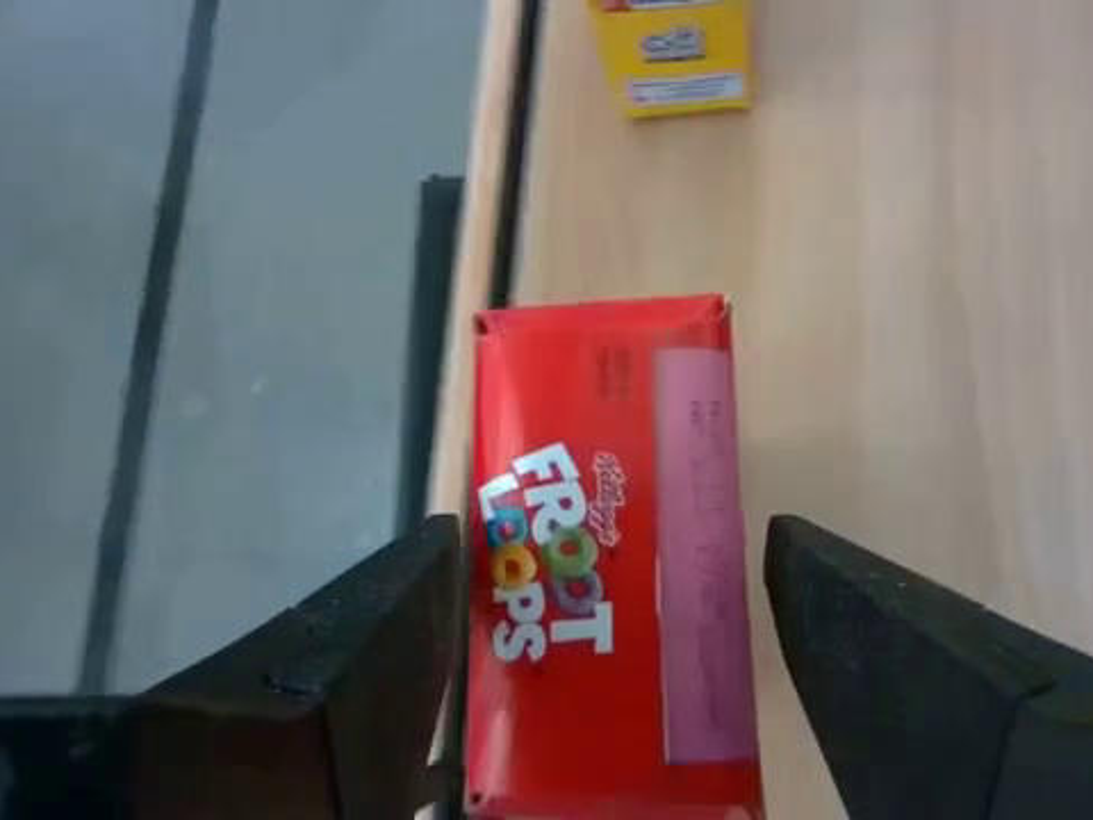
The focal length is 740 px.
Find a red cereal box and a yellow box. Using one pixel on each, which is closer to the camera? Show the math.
Red cereal box: pixel (611, 684), depth ≈ 9.7 cm
Yellow box: pixel (670, 42), depth ≈ 20.9 cm
Depths: 9.7 < 20.9
Closer to the camera: red cereal box
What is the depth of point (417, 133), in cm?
133.4
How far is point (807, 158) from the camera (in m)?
0.230
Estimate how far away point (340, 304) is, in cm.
131.7
